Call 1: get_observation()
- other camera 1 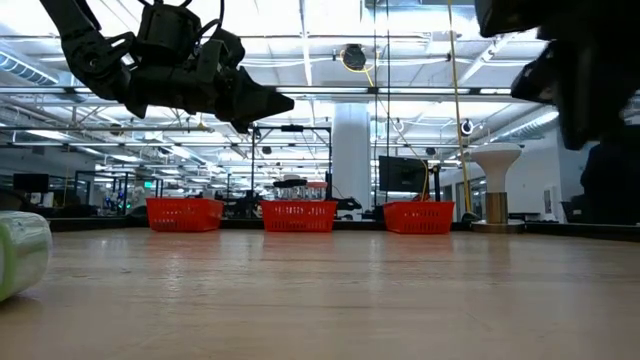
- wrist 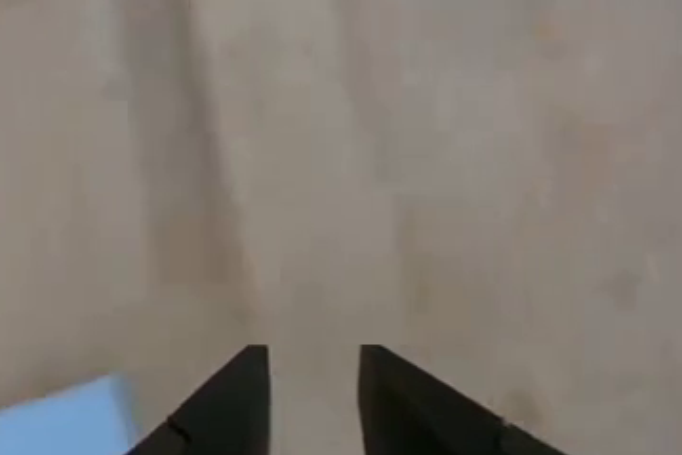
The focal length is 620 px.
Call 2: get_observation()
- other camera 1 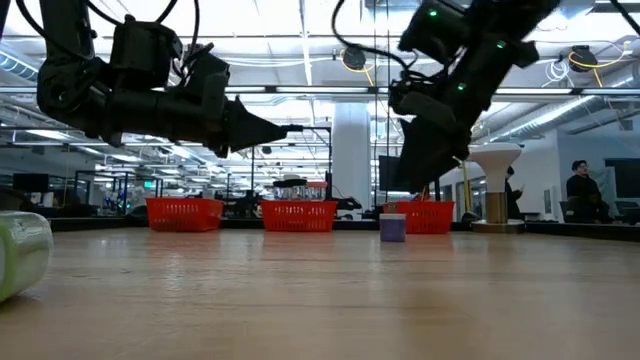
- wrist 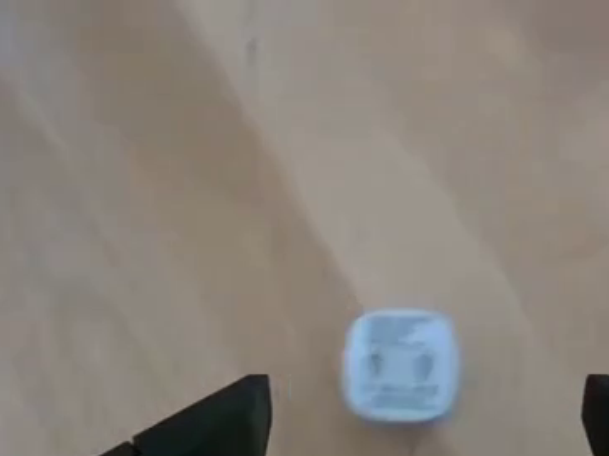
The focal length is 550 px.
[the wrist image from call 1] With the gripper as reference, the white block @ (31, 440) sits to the left.
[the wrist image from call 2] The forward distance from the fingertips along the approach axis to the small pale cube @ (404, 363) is two inches.
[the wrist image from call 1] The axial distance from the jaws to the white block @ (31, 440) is two inches.
